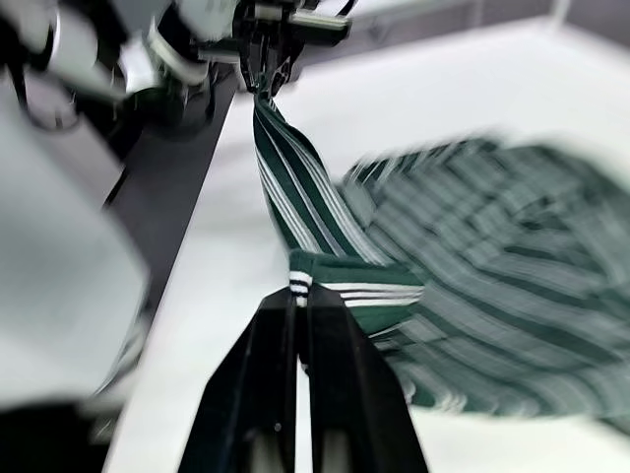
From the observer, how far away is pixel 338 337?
0.07 metres

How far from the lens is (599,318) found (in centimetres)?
21.9

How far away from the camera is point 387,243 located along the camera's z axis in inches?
12.46

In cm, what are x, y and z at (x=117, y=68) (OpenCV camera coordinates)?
(-20.4, -19.6, 31.1)

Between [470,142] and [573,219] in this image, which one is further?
[470,142]

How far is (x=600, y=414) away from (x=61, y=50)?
0.51 metres

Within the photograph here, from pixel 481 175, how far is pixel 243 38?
293mm

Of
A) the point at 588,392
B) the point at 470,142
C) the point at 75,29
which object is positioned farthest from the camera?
the point at 470,142

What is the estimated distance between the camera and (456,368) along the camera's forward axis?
23.2cm

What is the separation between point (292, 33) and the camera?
9.69 inches

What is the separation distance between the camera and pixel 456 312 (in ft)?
0.85

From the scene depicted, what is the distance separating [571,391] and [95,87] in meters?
0.49

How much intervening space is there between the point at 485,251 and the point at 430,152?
7.43 inches

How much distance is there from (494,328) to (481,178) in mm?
196

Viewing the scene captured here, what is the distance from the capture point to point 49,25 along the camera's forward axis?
25.7cm

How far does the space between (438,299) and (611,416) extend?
0.427ft

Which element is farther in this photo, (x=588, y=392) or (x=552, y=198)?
(x=552, y=198)

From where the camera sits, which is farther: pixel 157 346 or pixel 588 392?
pixel 157 346

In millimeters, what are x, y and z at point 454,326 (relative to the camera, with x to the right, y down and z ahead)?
(120, 60, 254)

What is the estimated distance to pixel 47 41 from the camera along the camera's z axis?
26.2 centimetres

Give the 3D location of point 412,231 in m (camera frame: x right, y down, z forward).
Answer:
(0.108, -0.027, 0.323)

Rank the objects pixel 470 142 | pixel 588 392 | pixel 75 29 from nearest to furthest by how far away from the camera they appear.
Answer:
pixel 588 392
pixel 75 29
pixel 470 142

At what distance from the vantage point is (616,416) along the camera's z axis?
181 millimetres
